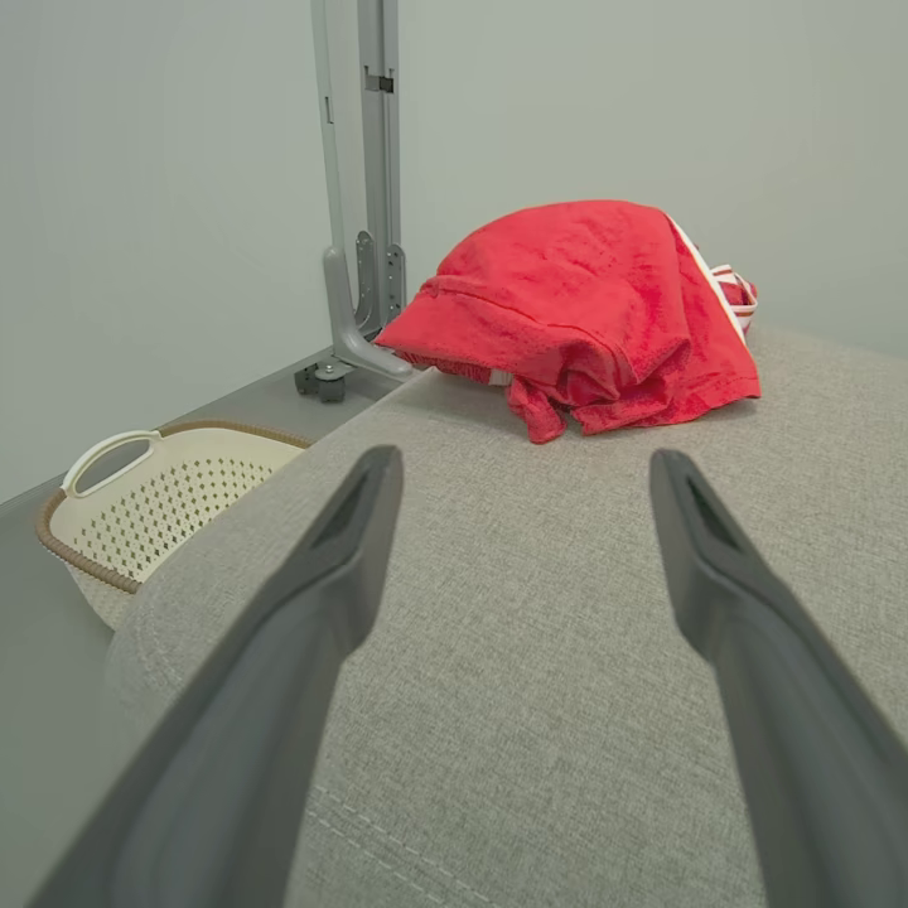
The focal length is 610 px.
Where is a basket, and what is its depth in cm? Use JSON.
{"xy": [117, 523], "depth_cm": 65.1}
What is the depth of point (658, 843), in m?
0.19
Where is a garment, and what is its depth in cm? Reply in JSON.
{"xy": [583, 314], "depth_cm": 33.9}
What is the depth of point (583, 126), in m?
0.82
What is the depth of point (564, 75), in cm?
80.1
